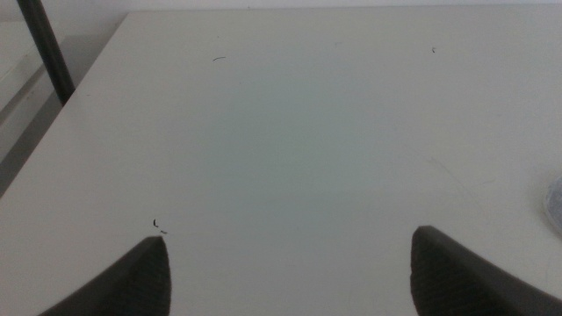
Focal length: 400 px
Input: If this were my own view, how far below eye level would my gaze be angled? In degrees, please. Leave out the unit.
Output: 40
